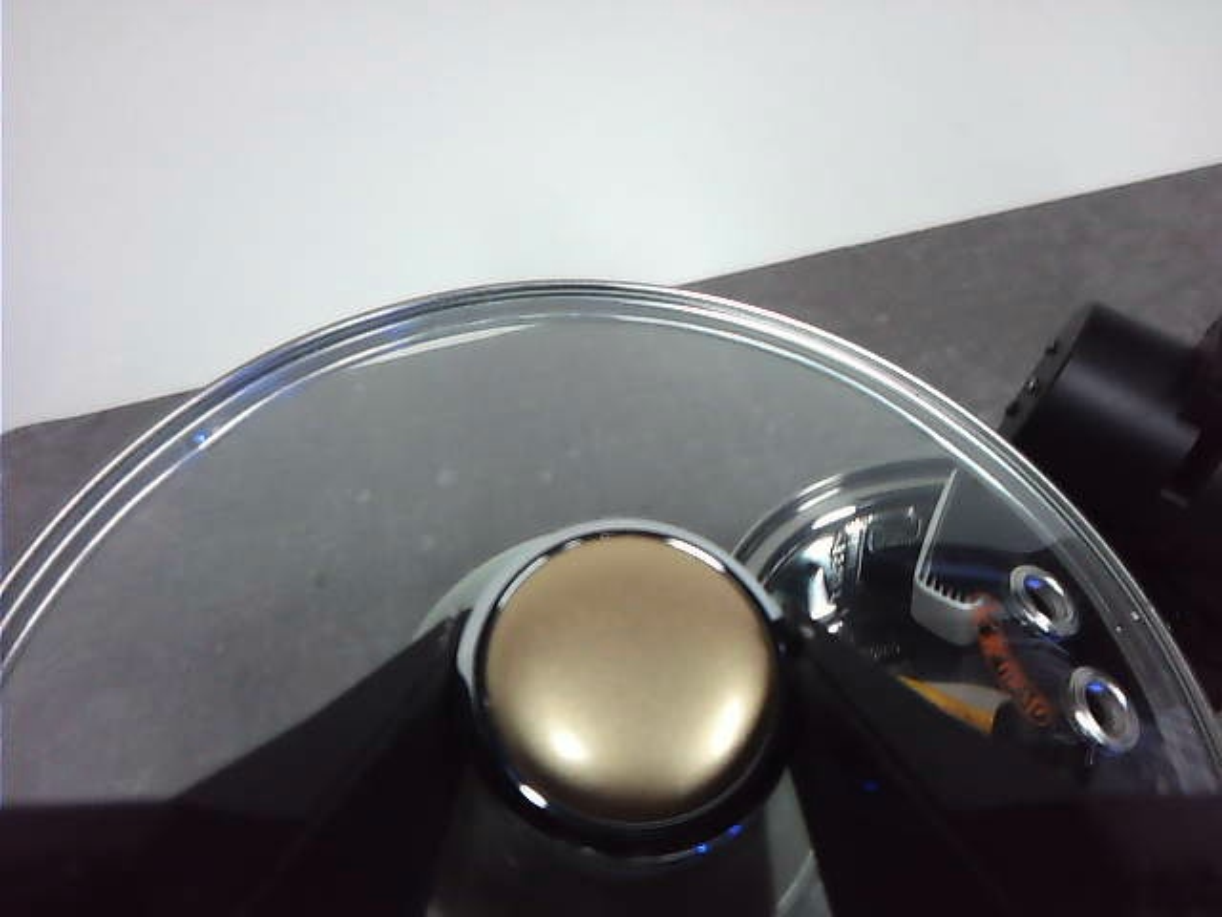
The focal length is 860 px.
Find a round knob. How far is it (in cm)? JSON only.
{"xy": [631, 673], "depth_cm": 10.4}
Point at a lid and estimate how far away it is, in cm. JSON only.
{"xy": [325, 581], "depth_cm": 17.5}
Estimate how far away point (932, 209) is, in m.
0.88
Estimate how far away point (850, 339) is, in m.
0.77
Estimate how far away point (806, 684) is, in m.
0.11
